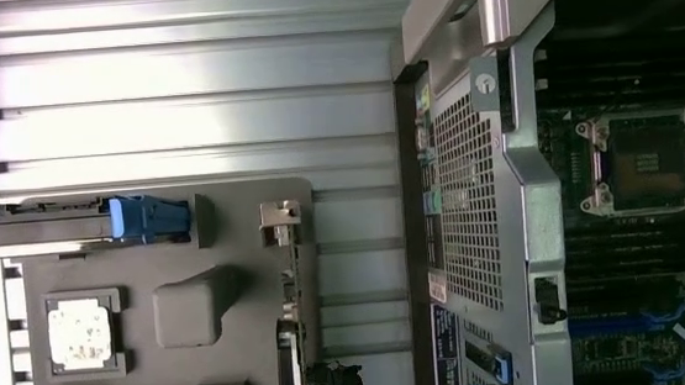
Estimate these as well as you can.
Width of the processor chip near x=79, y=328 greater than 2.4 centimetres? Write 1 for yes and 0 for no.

1

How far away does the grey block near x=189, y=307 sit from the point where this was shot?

22.1 centimetres

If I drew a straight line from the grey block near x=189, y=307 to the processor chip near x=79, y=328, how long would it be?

16.7 centimetres

